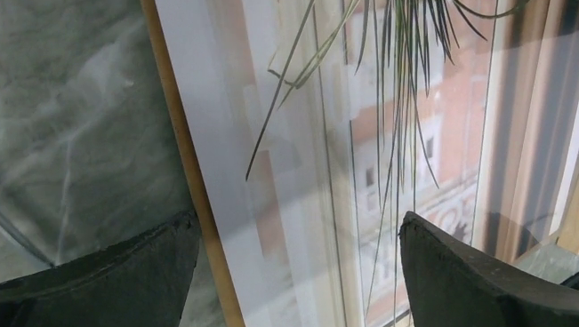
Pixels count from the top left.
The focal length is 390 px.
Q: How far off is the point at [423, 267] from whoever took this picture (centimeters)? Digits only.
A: 11.1
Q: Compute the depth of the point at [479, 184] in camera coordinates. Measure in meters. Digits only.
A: 0.244
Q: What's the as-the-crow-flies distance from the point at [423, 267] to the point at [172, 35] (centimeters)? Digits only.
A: 10.6
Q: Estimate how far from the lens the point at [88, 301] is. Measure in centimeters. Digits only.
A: 7.8
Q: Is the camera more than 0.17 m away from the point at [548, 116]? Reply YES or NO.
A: YES
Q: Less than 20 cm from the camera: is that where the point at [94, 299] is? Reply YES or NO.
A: YES
